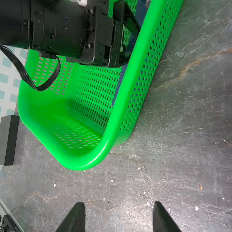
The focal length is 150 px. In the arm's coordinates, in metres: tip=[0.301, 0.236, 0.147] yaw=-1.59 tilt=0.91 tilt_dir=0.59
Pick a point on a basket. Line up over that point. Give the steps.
Basket: pixel (88, 158)
Going straight down, the gripper lands at: (175, 187)
Error right in the picture ≈ -0.072 m
Error up in the picture ≈ 0.035 m
Picture right, in the arm's axes = (cos(yaw), sin(yaw)) = (cos(-1.59), sin(-1.59)) = (-0.019, -1.000)
Picture up, in the arm's axes = (-sin(yaw), cos(yaw)) = (1.000, -0.019)
Move = error right × picture right + error up × picture up = -0.072 × (-0.019, -1.000) + 0.035 × (1.000, -0.019) = (0.036, 0.071) m
Goal = tip + move = (0.301, 0.236) + (0.036, 0.071) = (0.337, 0.307) m
Distance to move = √(0.036² + 0.071²) = 0.080 m
Lined up already (within 0.02 m)? 0.080 ≥ 0.02, so no
